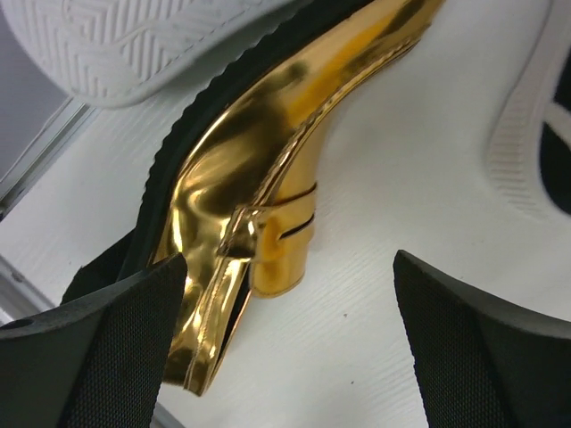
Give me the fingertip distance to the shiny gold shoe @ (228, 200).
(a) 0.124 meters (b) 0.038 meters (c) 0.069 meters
(b) 0.038 meters
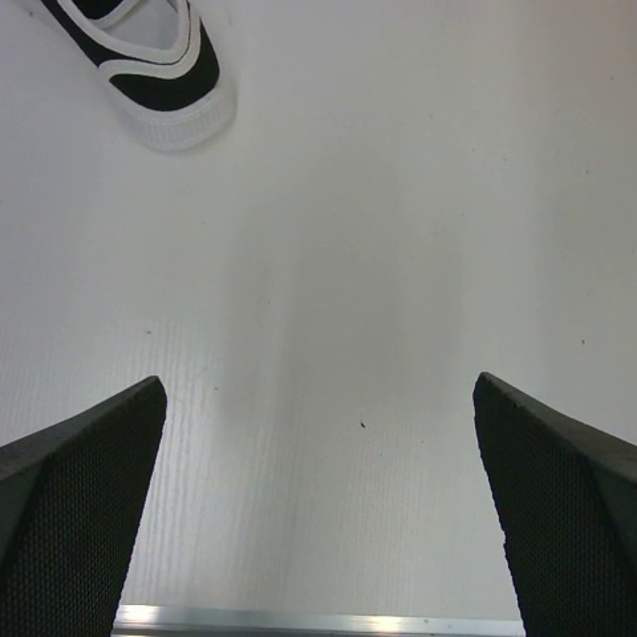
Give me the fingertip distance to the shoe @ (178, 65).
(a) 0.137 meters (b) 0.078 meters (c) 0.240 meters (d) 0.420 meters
(c) 0.240 meters
